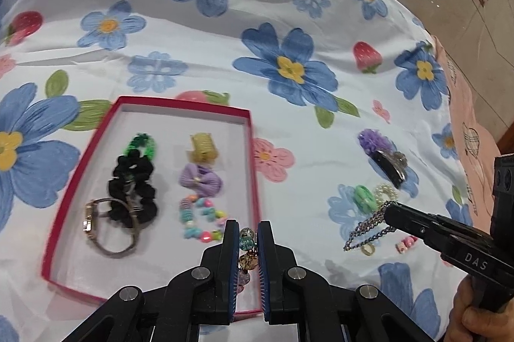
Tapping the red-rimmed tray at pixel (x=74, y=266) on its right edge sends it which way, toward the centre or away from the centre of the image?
away from the centre
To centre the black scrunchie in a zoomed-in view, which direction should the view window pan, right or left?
left
